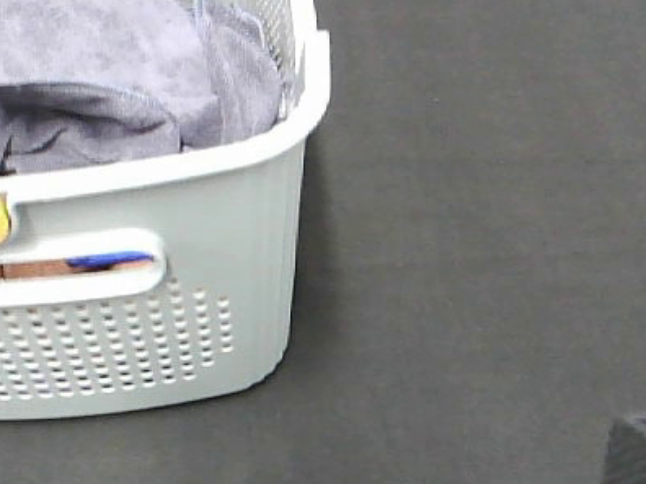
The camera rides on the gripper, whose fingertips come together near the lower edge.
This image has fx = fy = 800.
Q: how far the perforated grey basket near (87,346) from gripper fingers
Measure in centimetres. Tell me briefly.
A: The perforated grey basket near (87,346) is 26.5 cm away.
